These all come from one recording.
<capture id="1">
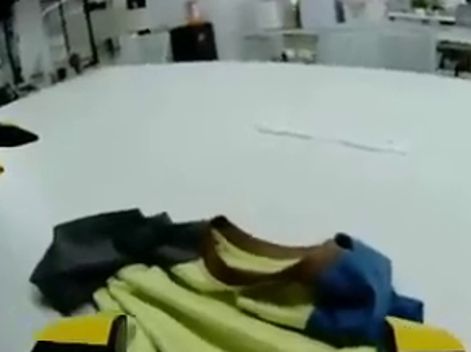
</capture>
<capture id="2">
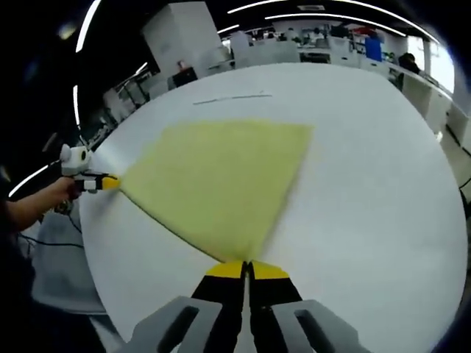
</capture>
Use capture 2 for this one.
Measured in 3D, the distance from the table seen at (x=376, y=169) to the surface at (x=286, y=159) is 12 cm.
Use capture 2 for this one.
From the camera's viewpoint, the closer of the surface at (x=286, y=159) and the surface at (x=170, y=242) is the surface at (x=170, y=242).
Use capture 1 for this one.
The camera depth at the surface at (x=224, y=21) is 294 cm.
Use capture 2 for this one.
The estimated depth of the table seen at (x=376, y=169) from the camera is 14 cm.
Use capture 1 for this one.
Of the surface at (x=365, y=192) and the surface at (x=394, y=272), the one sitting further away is the surface at (x=365, y=192).
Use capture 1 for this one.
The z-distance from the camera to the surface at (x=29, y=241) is 41 cm.
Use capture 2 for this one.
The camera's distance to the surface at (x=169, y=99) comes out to 82 cm.
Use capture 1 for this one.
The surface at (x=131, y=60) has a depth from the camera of 194 cm.
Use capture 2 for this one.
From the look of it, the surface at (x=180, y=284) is 13 cm from the camera.
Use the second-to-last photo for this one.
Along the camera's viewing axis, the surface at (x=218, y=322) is 26 cm out.
